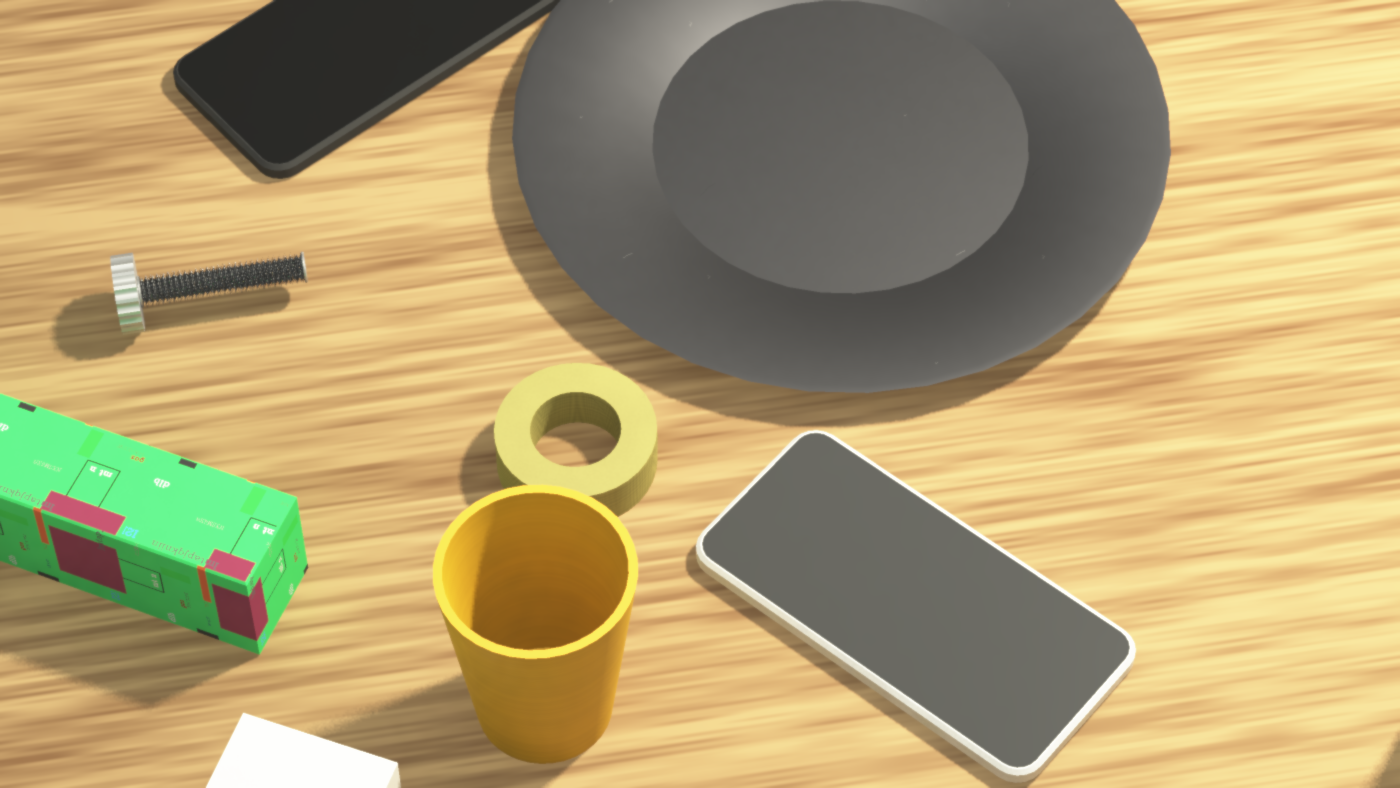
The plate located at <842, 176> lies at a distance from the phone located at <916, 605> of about 0.19 m.
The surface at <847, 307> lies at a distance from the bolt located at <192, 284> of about 0.24 m.
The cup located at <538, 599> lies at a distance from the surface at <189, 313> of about 0.20 m.
